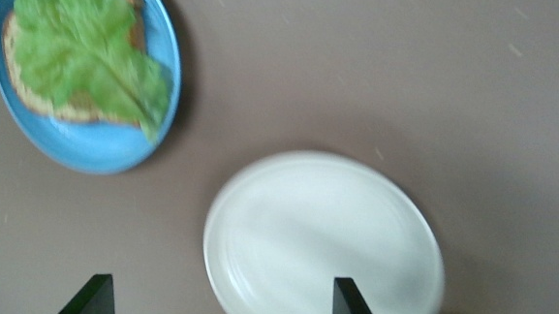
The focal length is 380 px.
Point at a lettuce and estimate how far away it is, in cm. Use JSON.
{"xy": [73, 47], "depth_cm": 29.8}
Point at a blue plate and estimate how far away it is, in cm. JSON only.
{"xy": [90, 147], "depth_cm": 35.2}
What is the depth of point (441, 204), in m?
0.28
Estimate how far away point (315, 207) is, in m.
0.30
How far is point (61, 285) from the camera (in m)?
0.42
